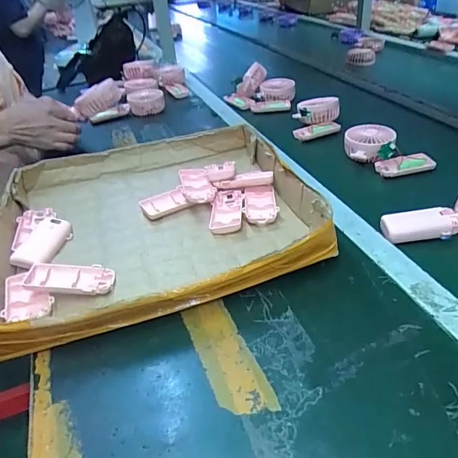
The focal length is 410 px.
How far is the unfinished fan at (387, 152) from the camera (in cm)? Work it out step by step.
Edge pixels: (350, 127), (427, 171)
Physical size ~ 15.4 cm
Size in the image = sqrt((427 - 350)**2 + (171 - 127)**2) = 89 px
Depth = focal length * physical size / size in the image = 410 * 15.4 / 89 = 70.9 cm
